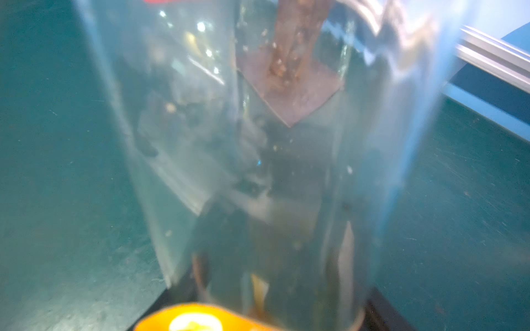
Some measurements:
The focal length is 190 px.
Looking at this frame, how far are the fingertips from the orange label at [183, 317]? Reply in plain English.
It's 4.6 cm.
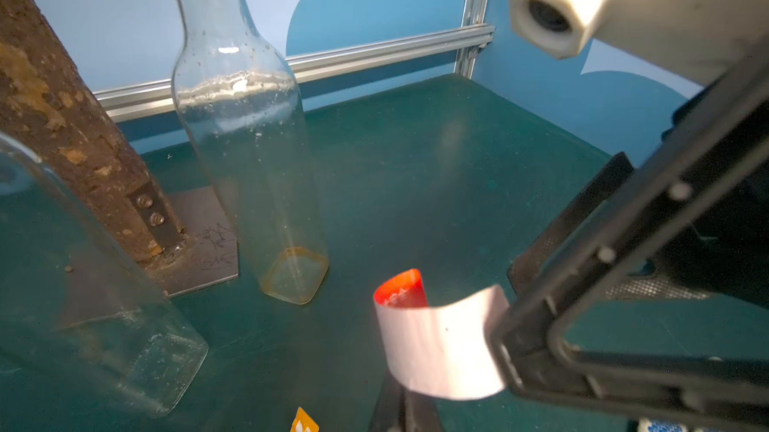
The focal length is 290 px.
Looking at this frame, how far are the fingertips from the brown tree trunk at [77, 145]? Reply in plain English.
It's 25.8 cm.
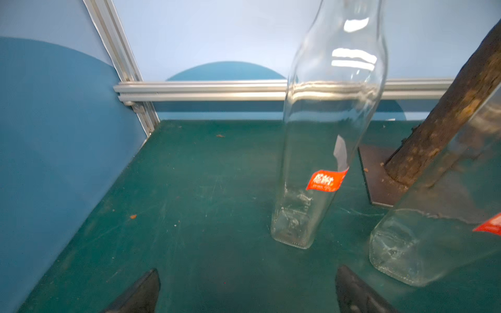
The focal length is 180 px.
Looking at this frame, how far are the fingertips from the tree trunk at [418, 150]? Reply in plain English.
It's 28.7 cm.
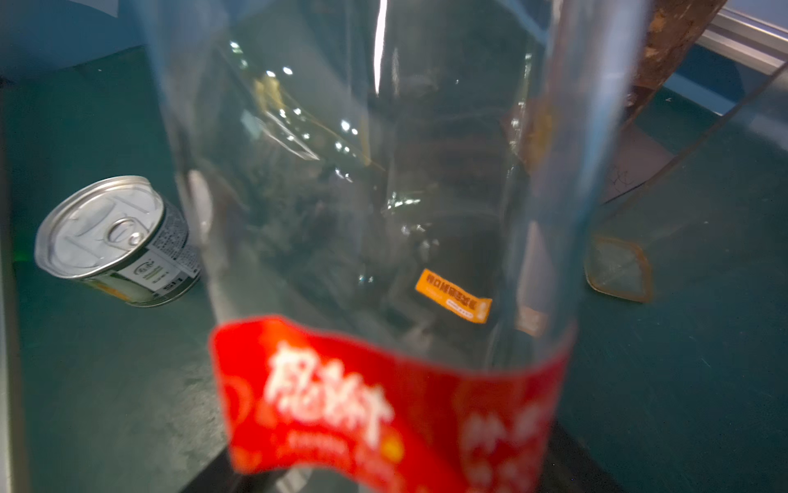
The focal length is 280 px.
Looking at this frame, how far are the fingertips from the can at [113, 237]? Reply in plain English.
It's 23.1 cm.
